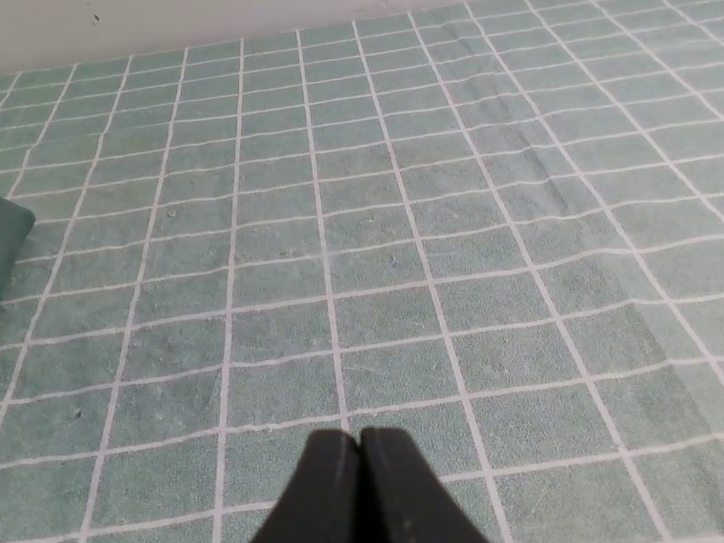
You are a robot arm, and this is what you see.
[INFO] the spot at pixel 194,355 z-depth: 38.7 cm
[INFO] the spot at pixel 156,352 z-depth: 39.2 cm
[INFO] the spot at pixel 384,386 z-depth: 35.8 cm
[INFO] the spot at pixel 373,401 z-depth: 35.1 cm
